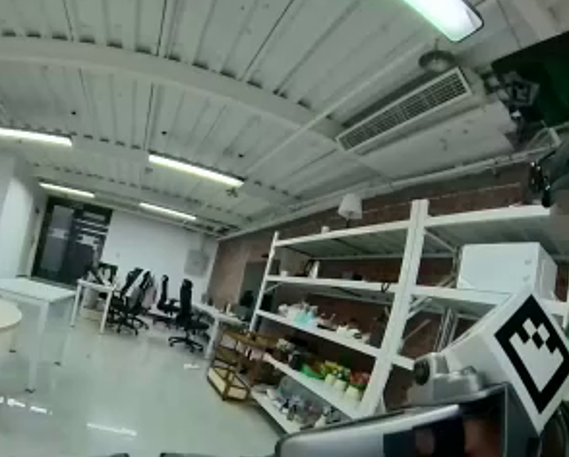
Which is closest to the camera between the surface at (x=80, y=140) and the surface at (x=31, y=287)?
surface at (x=31, y=287)
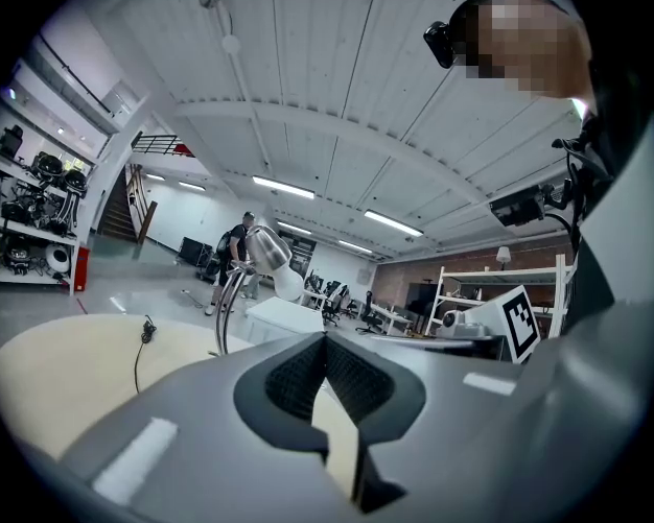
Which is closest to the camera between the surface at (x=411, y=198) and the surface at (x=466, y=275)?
surface at (x=466, y=275)
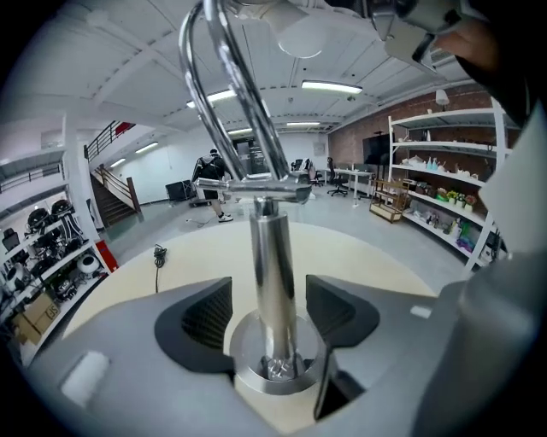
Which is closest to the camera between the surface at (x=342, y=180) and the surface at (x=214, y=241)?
surface at (x=214, y=241)
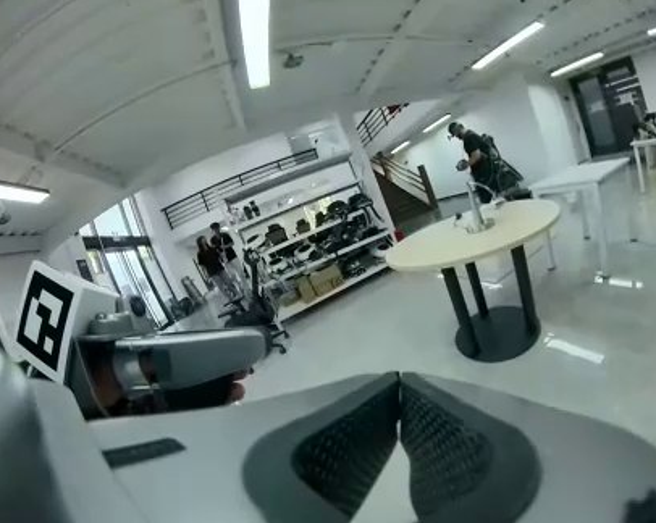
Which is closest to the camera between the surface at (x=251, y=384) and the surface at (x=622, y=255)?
surface at (x=622, y=255)
